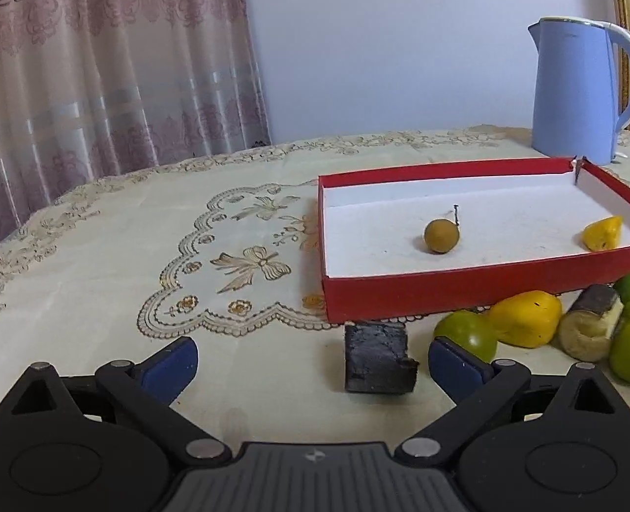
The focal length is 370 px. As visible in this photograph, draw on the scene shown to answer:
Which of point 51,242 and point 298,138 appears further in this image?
point 298,138

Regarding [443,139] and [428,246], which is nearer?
[428,246]

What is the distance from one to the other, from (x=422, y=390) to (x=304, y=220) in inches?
8.93

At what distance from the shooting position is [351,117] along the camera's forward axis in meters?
1.26

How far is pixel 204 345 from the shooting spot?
0.22 m

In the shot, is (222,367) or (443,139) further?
(443,139)

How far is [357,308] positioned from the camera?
8.58 inches

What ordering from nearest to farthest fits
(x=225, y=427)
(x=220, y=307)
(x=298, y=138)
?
(x=225, y=427) < (x=220, y=307) < (x=298, y=138)

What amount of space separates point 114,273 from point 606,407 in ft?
1.20

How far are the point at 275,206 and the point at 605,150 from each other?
515 millimetres

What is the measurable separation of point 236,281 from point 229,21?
4.113 feet

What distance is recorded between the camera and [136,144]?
3.004ft

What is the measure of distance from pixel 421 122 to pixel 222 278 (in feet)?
3.70

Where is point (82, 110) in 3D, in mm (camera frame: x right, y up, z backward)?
(-580, 362, -734)

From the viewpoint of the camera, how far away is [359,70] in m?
1.17

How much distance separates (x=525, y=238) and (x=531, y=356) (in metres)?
0.14

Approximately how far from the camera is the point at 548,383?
0.08 meters

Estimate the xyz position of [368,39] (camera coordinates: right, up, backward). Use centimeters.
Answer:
(18.5, 74.4, -110.0)

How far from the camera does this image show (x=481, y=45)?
99.8 centimetres

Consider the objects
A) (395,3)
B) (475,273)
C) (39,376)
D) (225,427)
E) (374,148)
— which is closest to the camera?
(39,376)

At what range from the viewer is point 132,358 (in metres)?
0.21

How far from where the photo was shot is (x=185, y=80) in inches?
40.81

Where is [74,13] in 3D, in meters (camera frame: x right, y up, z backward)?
(-0.614, 0.616, -0.633)
